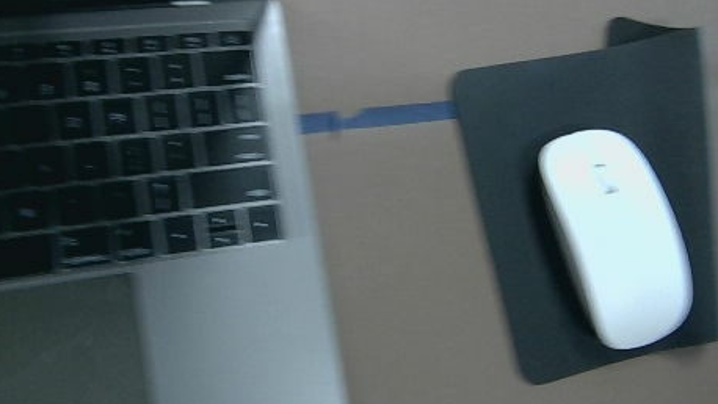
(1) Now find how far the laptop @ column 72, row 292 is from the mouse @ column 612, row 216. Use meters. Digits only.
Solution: 0.254
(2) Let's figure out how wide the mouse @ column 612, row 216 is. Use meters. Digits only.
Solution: 0.061
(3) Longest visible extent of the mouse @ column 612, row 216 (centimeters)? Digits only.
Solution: 11.0
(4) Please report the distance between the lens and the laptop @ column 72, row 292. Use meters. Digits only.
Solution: 0.314
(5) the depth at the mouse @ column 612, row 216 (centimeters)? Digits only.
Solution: 35.6
